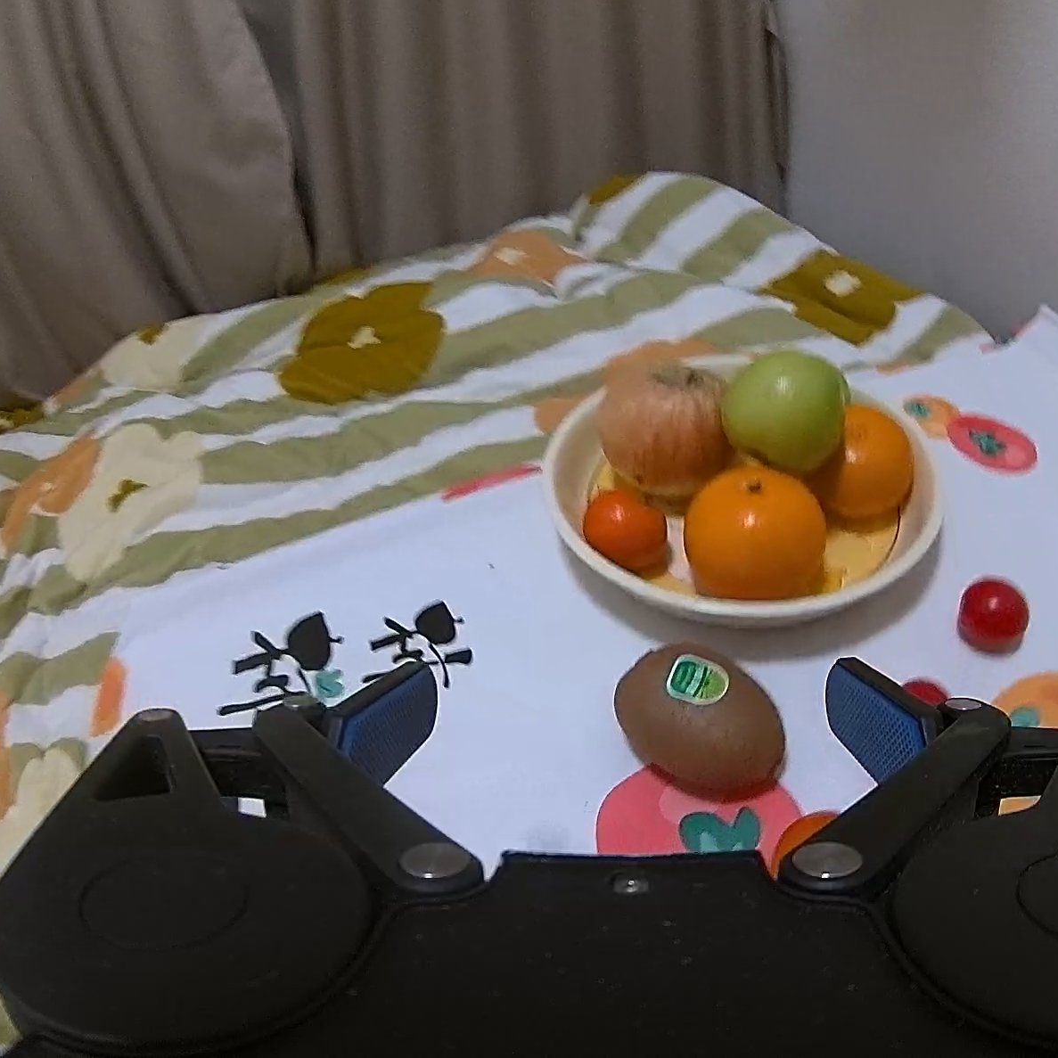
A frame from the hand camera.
**Question:** Quick one: is the green apple at (784, 408) under 2.9 centimetres wide? (Y/N)
**Answer:** N

**Question:** Say the depth of the cream bowl. Write numbers in words.
**Answer:** twenty-five centimetres

**Question:** between the small tangerine and the brown kiwi which is further from camera
**Answer:** the small tangerine

**Question:** What's the z-distance of the fruit-print cloth from the camera? Write numbers in words.
**Answer:** thirty-one centimetres

**Question:** Can you measure the small tangerine at (626, 530) to the green apple at (784, 408)? Write numbers in words.
**Answer:** nine centimetres

**Question:** Calculate the distance from the cream bowl at (749, 613) to the reddish apple at (664, 430). Write numbers in words.
**Answer:** ten centimetres

**Question:** What's the distance between the brown kiwi at (700, 720) and the fruit-print cloth at (499, 613)? Write numbers in words.
**Answer:** twelve centimetres

